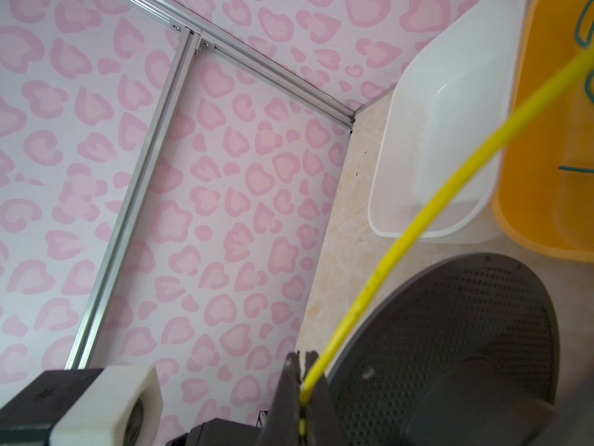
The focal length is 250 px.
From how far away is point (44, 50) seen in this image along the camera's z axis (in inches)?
17.97

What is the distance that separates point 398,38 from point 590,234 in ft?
1.28

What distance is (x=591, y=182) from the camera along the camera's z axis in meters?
0.19

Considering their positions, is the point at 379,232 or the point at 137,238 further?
the point at 137,238

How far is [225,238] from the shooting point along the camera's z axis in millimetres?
577

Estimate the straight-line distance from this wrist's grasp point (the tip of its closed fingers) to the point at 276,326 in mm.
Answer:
565

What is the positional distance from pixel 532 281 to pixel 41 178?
27.14 inches

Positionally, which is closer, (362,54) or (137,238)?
(362,54)

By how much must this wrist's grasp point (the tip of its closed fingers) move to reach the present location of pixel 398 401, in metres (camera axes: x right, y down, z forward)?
(0.050, 0.031, 0.027)

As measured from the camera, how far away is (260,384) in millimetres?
609

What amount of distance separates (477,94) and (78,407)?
16.82 inches

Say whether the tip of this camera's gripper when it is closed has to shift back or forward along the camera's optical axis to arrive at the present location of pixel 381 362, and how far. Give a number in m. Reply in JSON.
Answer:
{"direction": "forward", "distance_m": 0.022}

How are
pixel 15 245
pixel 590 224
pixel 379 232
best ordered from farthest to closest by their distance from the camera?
pixel 15 245
pixel 379 232
pixel 590 224

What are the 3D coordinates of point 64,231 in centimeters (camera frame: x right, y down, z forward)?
(-43.6, 1.5, 47.1)

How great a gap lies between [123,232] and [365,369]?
50.9 cm

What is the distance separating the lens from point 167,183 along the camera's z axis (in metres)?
0.53

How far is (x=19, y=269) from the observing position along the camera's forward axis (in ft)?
1.47

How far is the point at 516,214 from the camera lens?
19.1 cm

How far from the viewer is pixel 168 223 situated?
1.752 ft

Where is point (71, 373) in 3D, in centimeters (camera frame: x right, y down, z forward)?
(-9.2, 5.7, 10.2)

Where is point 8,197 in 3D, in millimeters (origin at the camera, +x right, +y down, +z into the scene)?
(-506, -41, 443)

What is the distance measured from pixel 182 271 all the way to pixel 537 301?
56.3cm

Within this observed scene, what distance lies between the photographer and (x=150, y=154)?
0.49 meters

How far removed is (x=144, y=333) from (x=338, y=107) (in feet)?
2.17

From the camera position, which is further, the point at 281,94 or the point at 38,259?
the point at 281,94

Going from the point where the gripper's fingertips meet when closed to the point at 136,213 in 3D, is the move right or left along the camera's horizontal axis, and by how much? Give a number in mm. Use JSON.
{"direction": "left", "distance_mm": 304}

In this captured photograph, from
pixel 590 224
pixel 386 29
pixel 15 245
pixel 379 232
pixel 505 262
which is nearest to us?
pixel 505 262
